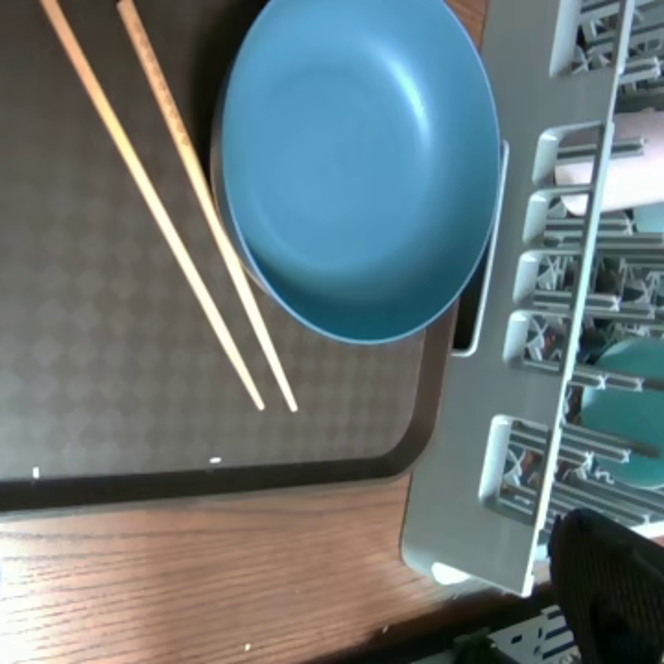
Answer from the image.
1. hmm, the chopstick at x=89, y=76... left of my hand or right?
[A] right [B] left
B
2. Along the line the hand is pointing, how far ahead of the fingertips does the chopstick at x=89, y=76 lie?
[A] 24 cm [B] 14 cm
A
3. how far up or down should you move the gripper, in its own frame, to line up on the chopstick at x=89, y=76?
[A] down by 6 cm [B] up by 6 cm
B
